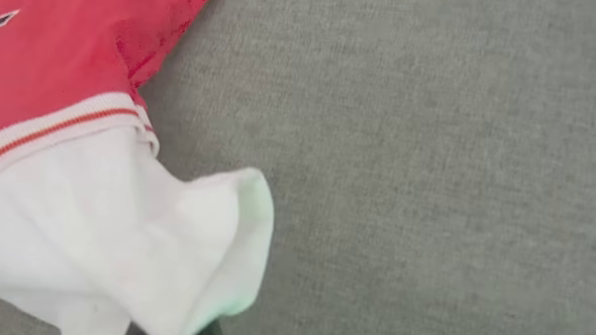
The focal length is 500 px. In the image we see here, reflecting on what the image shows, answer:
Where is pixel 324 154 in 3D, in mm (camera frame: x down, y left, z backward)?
(-4, -9, -203)

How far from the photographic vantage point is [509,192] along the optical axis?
0.20 meters

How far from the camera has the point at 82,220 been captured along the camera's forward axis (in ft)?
0.37

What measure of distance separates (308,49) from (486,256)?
0.10 meters

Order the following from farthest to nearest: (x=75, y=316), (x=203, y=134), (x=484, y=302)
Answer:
(x=203, y=134), (x=484, y=302), (x=75, y=316)

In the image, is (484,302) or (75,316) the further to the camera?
(484,302)

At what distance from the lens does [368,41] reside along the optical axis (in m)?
0.23

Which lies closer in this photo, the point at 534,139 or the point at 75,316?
the point at 75,316

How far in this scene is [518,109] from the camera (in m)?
0.21

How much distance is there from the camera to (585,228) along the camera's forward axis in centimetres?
19.4

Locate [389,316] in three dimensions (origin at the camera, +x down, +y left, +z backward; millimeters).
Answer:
(51, -30, -179)

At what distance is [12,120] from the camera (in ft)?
0.44

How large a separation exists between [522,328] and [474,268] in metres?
0.02

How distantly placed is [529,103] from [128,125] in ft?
0.49

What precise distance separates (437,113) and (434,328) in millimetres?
80

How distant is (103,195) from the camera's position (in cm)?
11.6

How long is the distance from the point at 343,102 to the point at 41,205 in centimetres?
13.0

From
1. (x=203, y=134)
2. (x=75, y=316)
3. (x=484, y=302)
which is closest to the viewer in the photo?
(x=75, y=316)

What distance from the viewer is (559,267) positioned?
18.8 cm

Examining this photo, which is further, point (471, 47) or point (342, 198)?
point (471, 47)

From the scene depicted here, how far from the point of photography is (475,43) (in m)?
0.23

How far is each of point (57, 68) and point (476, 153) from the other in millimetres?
151

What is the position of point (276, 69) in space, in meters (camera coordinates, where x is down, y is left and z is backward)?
(-0.041, 0.010, -0.220)
